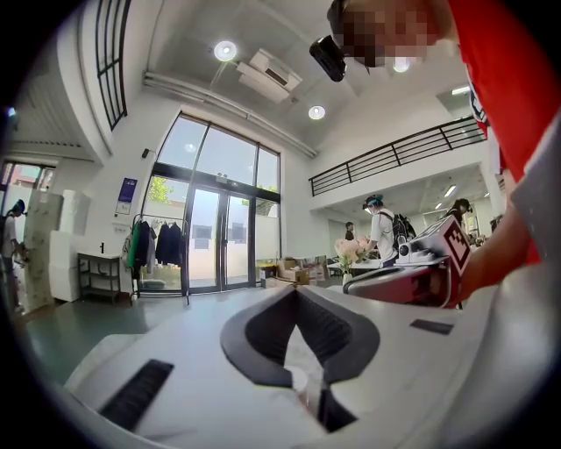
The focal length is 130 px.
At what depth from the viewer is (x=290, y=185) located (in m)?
3.98

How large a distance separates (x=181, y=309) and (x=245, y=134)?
4.24 m

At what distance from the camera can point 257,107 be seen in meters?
3.26

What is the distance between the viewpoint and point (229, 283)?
2.57m

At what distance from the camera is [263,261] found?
3.21 m

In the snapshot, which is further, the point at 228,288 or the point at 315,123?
the point at 315,123

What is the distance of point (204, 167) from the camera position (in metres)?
2.60

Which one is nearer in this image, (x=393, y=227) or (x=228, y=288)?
(x=393, y=227)

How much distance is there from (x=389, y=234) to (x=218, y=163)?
3.54m

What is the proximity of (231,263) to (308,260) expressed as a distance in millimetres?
1920

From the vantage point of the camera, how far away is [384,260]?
1075 millimetres

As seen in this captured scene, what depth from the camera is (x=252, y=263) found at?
2.97 m

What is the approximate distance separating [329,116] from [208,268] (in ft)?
19.45

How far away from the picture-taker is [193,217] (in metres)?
2.36

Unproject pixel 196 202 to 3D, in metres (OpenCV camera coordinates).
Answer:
(-1.927, -0.409, 2.447)

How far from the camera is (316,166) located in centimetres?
457.6

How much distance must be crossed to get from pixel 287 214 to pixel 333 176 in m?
1.92

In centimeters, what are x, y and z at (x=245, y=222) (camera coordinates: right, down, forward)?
(-102.8, 1.9, 311.3)

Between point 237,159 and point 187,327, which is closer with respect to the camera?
point 187,327

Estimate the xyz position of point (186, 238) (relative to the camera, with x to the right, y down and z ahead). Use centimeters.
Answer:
(-193.9, 33.2, 214.0)

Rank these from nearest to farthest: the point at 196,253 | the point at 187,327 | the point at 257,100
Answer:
the point at 187,327, the point at 196,253, the point at 257,100

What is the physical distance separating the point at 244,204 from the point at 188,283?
211.2cm

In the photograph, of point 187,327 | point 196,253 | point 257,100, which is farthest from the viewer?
point 257,100
